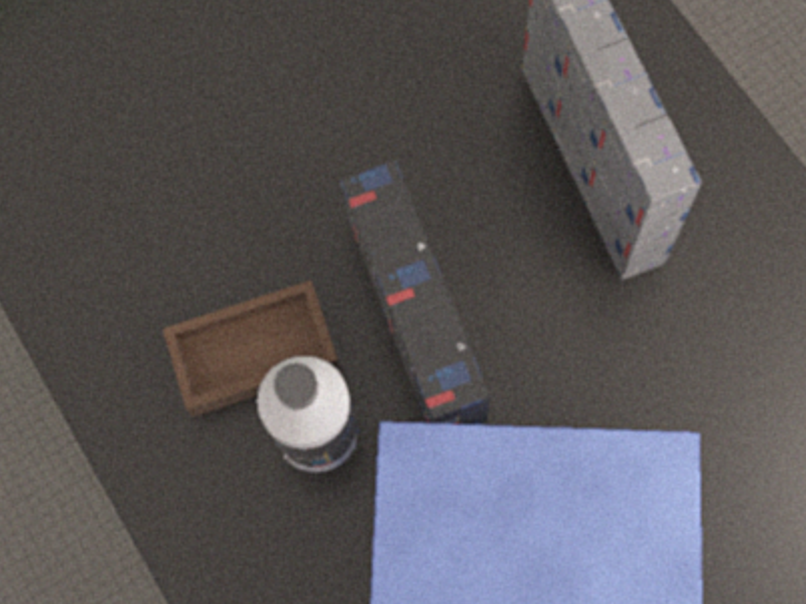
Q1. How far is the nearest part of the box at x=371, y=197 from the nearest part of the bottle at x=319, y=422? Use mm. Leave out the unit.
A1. 50

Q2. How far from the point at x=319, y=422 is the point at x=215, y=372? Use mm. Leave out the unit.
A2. 153

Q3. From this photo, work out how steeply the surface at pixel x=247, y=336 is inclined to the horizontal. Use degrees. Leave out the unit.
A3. 0

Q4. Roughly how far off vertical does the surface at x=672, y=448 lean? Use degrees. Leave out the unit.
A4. 90

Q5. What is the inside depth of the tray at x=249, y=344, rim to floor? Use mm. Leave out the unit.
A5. 15

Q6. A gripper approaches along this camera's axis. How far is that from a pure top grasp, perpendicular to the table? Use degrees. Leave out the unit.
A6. 19

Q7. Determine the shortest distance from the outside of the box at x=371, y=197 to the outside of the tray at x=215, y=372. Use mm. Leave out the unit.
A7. 46

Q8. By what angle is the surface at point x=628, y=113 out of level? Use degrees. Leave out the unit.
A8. 0

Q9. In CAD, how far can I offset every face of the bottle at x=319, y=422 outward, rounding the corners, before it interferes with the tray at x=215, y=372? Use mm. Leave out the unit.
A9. 11

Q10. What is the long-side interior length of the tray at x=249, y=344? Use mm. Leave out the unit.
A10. 108

